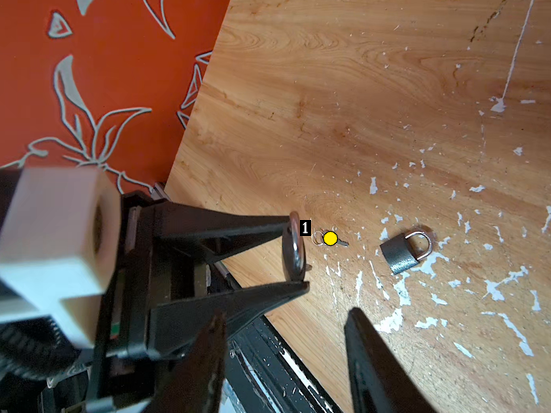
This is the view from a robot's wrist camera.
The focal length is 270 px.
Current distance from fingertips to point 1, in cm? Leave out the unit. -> 26
